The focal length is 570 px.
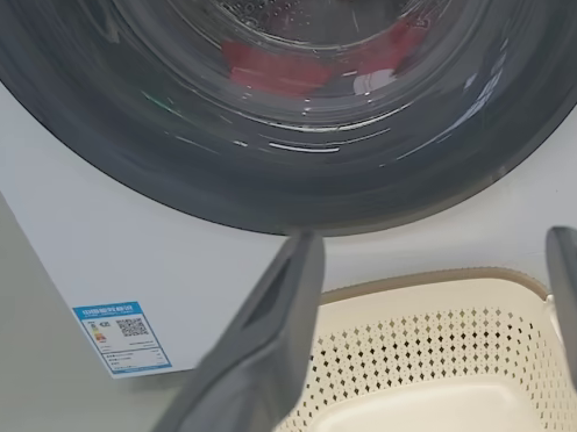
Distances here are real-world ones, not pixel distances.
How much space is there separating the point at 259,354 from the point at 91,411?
685 millimetres

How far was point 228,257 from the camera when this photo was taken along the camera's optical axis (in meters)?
0.580

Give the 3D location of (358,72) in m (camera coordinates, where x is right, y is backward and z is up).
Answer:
(0.062, -0.499, 0.126)

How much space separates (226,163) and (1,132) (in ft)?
0.619

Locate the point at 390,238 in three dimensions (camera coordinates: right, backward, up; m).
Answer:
(0.099, -0.553, -0.023)

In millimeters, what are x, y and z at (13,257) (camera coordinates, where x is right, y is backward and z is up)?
(-411, -996, -61)

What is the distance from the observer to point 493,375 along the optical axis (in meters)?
0.595

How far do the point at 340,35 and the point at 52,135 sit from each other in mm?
241

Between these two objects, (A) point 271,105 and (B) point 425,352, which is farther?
(B) point 425,352

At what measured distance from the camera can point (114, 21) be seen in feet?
1.527

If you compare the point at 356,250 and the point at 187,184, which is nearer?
the point at 187,184

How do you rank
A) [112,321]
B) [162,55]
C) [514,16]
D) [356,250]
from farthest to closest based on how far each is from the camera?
[112,321], [356,250], [162,55], [514,16]

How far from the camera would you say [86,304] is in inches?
25.01

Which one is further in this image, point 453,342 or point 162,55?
point 453,342

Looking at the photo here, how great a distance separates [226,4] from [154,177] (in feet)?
0.505

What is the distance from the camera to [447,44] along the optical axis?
1.486 feet

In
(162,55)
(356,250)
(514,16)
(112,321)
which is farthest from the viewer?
(112,321)

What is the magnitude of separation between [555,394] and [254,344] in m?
0.510

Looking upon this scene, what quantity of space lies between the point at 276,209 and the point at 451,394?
0.293 m

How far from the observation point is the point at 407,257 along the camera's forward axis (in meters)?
0.568

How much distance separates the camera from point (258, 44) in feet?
1.649

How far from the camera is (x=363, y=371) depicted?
61.0 cm

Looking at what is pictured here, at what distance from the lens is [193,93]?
0.494m
